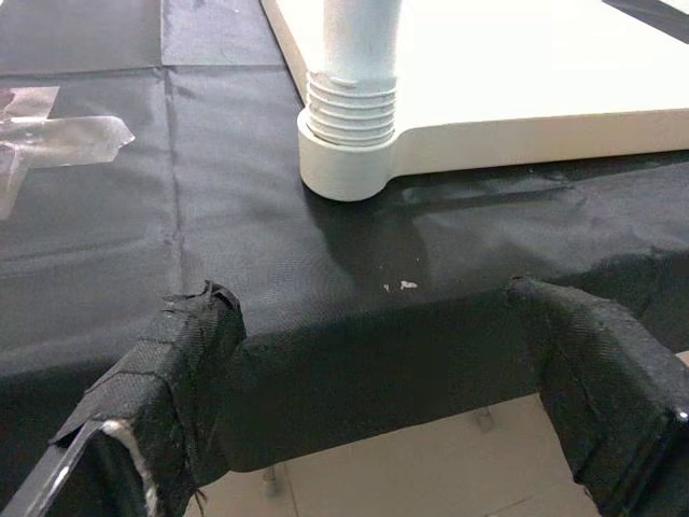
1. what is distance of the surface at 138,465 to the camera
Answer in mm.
63 millimetres
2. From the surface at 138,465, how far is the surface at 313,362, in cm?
14.3 centimetres
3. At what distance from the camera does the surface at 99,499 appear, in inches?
2.4 inches
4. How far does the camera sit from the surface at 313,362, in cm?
20.5 centimetres
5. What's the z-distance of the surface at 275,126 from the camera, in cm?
32.0 centimetres
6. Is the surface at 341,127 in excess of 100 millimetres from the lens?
yes
